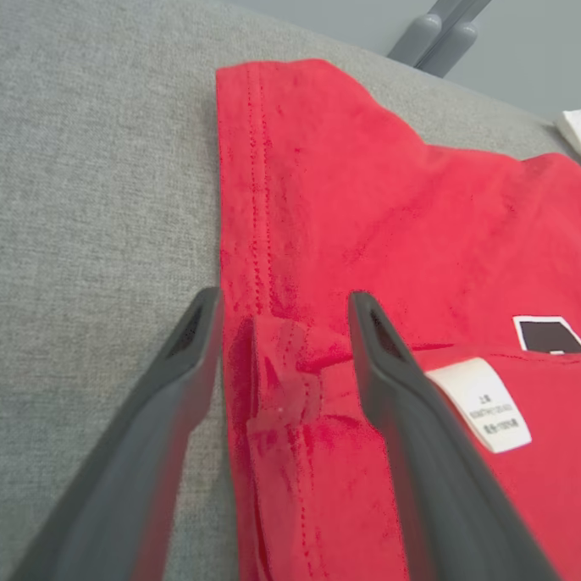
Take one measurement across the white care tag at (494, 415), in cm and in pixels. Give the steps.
Real span ≈ 3.9 cm
Endpoints: (453, 364), (519, 446)
Apparent span = √((519 − 453)² + (446 − 364)²) = 105 px
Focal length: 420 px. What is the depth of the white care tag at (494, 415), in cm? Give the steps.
Depth = focal length × real span / apparent span = 420 × 3.9 / 105 = 15.6 cm
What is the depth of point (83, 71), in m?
0.15
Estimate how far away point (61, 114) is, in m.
0.14
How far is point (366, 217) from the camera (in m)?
0.17
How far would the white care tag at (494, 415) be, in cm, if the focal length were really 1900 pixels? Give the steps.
Depth = focal length × real span / apparent span = 1900 × 3.9 / 105 = 70.6 cm
